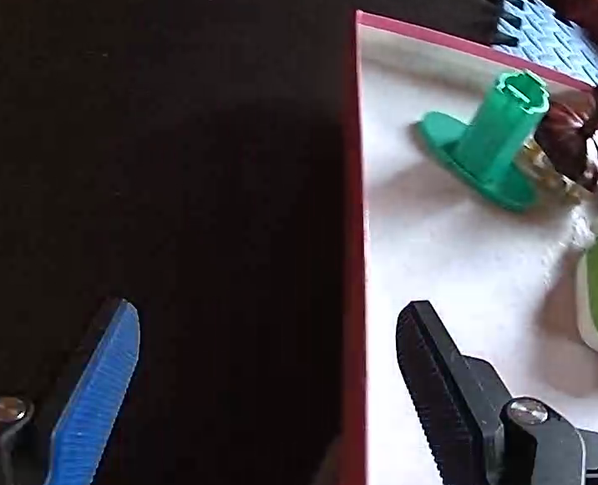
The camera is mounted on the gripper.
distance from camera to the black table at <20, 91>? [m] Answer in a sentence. Along the camera's viewing axis, the black table at <20, 91> is 0.257 metres out.
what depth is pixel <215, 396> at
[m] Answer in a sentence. The distance from the camera to pixel <215, 396> is 0.193 metres.
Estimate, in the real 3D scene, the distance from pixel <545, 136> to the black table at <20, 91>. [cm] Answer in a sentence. The direct distance between pixel <545, 136> and the black table at <20, 91> works out to 30.1 centimetres.
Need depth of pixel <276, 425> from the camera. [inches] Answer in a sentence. In camera coordinates, pixel <276, 425> has a depth of 7.6 inches.
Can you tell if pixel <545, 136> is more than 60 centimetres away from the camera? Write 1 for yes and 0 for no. 0
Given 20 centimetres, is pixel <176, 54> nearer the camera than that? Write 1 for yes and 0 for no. 0
